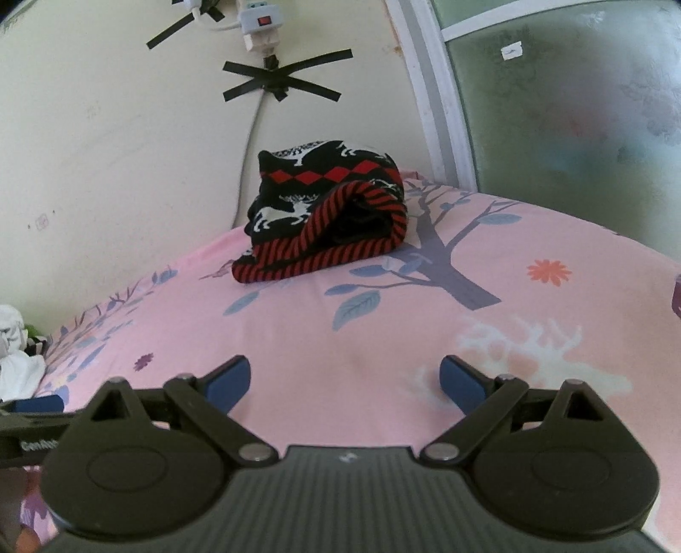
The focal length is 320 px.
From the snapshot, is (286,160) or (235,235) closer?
(286,160)

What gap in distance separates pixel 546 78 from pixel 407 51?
280 mm

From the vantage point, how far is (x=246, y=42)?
1.214 feet

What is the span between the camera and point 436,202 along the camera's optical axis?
0.372 metres

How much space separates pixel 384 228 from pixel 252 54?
374mm

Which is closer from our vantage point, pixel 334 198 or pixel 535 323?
pixel 535 323

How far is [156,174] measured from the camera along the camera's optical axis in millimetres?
419

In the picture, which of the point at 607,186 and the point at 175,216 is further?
the point at 175,216

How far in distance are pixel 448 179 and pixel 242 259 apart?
0.423 meters

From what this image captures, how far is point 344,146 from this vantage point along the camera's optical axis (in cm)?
36.1

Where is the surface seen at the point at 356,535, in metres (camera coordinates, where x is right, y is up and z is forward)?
(0.001, -0.037, 0.037)

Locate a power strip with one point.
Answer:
[259,25]

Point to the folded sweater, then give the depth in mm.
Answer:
[327,217], 270 mm

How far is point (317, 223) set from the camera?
272 mm

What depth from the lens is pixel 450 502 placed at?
0.141 ft

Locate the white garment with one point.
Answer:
[16,362]

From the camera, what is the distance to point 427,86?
490 millimetres

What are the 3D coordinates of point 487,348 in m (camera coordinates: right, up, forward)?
(0.068, -0.029, 0.146)

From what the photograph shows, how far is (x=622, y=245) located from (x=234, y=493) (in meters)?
0.268

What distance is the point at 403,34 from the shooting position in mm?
432
